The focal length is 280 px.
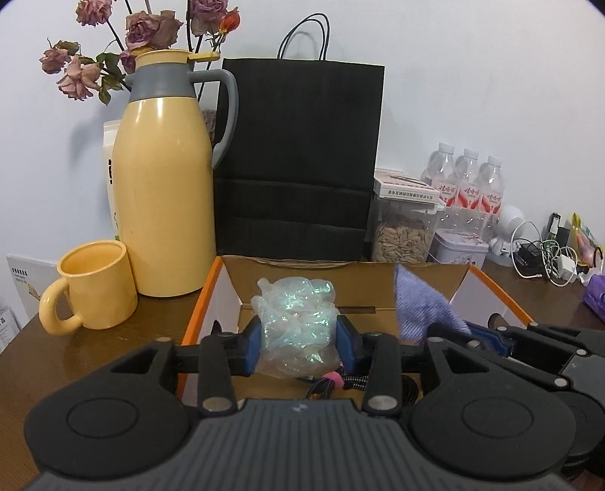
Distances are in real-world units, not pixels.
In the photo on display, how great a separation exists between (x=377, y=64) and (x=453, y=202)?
0.306 m

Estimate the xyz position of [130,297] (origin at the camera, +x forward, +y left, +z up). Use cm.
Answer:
(29.5, 20.8, -5.5)

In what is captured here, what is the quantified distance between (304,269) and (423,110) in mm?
409

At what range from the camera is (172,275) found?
1.079 ft

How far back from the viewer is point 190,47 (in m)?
0.298

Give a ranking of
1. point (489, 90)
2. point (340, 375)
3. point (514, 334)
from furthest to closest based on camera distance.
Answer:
point (489, 90) > point (340, 375) > point (514, 334)

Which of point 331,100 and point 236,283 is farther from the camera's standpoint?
point 331,100

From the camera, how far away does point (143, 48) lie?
257 mm

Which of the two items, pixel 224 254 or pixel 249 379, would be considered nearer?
pixel 249 379

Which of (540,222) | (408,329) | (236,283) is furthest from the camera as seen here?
(540,222)

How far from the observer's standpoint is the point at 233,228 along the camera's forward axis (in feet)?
1.507

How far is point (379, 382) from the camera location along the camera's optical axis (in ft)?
0.228

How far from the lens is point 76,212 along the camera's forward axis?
0.569 meters

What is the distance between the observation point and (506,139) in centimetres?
47.2

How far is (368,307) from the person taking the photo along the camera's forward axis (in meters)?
0.350

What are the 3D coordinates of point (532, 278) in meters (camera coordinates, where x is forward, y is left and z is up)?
(0.468, -0.513, -0.058)

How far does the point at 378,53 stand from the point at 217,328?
0.530 metres

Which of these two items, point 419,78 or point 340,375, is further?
point 419,78

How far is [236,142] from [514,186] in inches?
24.30

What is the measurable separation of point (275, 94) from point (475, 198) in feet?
1.389

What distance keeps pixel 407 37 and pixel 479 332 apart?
21.27 inches

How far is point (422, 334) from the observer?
185 millimetres

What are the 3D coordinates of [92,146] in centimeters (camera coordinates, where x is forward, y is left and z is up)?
(50.0, 49.6, 25.2)
